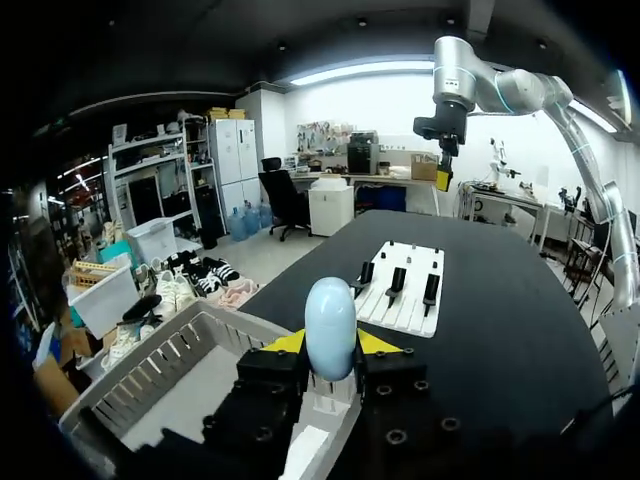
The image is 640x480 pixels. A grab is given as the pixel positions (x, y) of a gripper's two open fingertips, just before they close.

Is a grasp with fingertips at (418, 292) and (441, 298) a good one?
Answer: Yes

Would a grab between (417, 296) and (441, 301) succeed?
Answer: Yes

